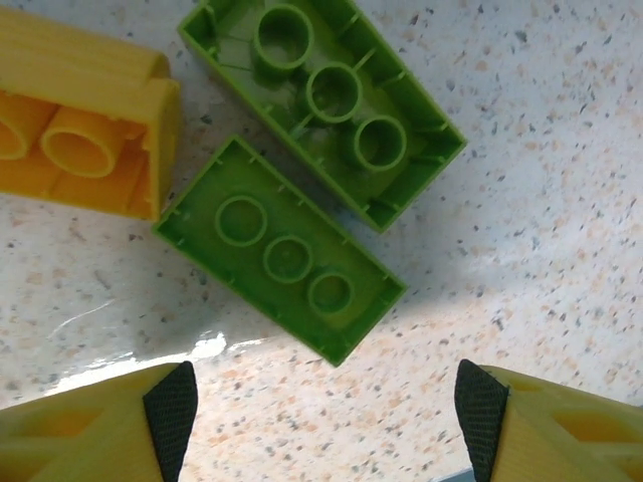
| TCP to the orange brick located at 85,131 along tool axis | 0.6 centimeters. |
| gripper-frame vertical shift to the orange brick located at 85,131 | 5.8 centimeters up. |
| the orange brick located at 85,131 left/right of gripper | Left. |
